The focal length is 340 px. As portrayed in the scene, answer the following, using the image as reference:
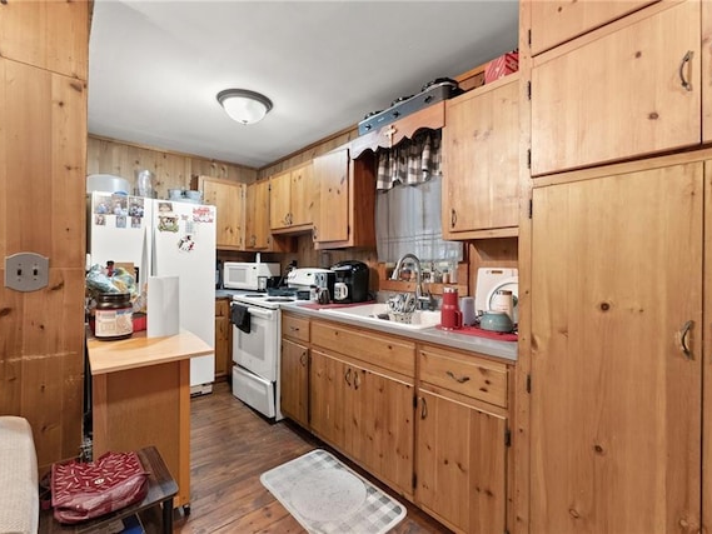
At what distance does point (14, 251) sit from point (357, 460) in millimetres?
1887

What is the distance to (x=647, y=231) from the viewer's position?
41.3 inches

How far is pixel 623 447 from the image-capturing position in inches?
42.9

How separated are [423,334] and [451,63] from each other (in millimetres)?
1686

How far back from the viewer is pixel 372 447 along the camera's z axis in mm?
1938

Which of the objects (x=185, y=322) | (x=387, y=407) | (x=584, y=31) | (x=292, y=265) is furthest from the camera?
(x=292, y=265)

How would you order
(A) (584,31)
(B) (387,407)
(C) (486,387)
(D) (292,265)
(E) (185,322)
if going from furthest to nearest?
(D) (292,265) > (E) (185,322) > (B) (387,407) > (C) (486,387) > (A) (584,31)

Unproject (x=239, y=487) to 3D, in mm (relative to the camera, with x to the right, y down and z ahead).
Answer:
(-645, 1216, 1887)

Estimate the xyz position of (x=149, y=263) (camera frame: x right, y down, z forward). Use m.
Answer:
(-1.80, -0.03, 2.95)

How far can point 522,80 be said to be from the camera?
1367mm

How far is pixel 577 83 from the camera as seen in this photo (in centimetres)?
118

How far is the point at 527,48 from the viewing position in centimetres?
134

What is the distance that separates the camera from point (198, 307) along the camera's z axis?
3.21 meters

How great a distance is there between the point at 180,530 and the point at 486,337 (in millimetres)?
1645

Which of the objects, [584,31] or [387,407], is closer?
[584,31]

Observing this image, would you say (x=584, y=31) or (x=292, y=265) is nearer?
(x=584, y=31)

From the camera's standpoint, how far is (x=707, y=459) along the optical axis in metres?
0.95

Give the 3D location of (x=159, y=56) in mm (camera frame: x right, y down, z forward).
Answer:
(-1203, -1285, 2078)

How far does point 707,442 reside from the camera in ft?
3.13

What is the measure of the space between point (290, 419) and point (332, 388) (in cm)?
73

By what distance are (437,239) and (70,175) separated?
6.32 ft

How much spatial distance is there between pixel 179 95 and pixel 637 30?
271 cm

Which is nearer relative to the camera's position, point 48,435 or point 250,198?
point 48,435
